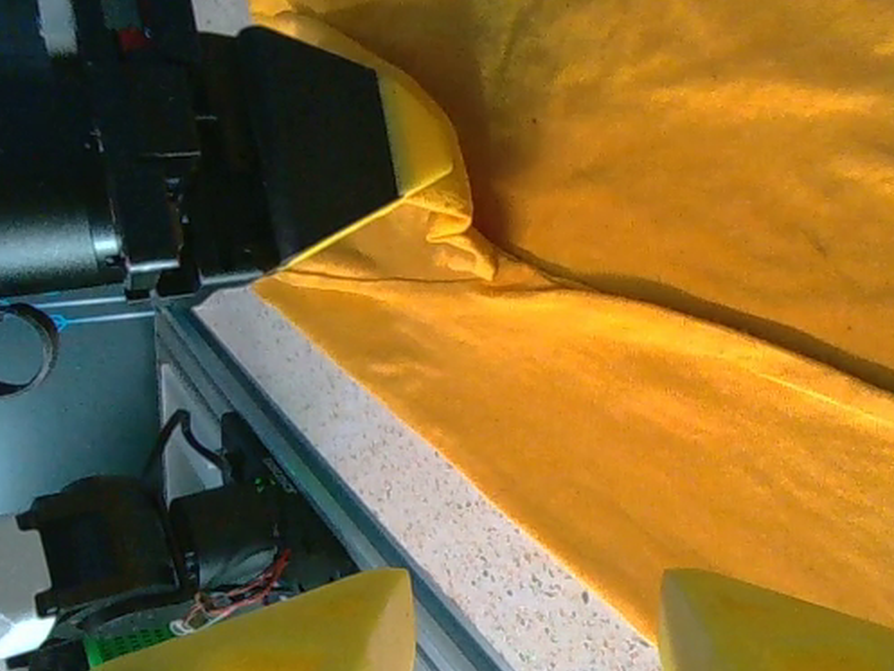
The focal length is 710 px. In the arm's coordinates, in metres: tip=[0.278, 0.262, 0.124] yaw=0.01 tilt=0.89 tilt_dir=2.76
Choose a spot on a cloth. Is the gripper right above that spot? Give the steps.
Cloth: pixel (792, 125)
Where the gripper would land: (885, 435)
Gap right in the picture ≈ -0.026 m
Gap up in the picture ≈ 0.073 m
Picture right, in the arm's axes = (cos(yaw), sin(yaw)) = (cos(0.01), sin(0.01)) = (1.000, 0.010)
Picture up, in the arm's axes = (-sin(yaw), cos(yaw)) = (-0.010, 1.000)
Move = gap right * picture right + gap up * picture up = -0.026 * (1.000, 0.010) + 0.073 * (-0.010, 1.000) = (-0.027, 0.073) m
Goal = tip + move = (0.278, 0.262) + (-0.027, 0.073) = (0.251, 0.335) m
Distance to move = sqrt((-0.027)^2 + 0.073^2) = 0.078 m
Lined up (within 0.02 m)? 0.078 >= 0.02, so no
